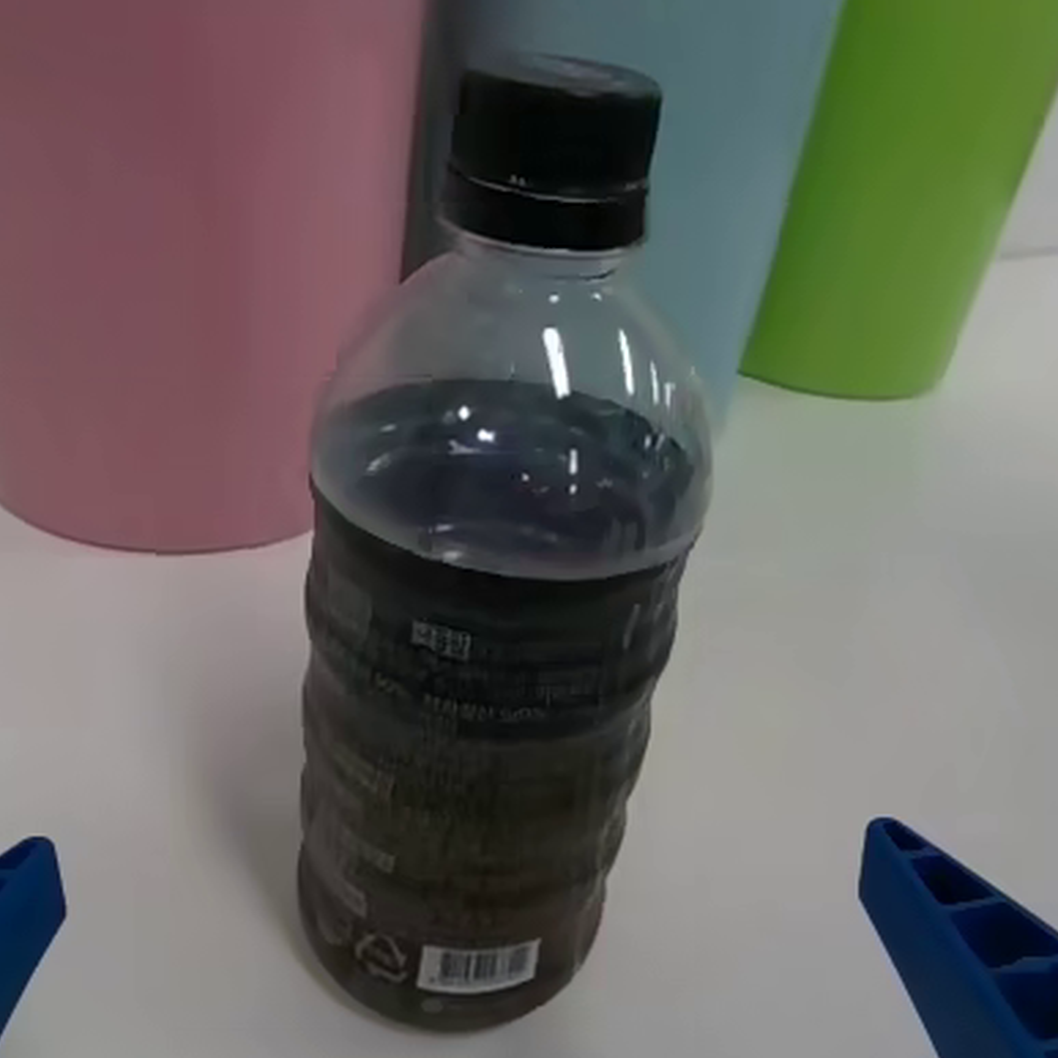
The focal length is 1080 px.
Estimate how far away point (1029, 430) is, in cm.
53.8
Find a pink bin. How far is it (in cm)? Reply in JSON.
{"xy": [168, 75], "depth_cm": 28.2}
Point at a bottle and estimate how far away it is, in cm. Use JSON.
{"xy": [509, 501], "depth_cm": 15.9}
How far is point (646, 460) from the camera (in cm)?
16.4
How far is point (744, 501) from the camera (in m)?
0.443
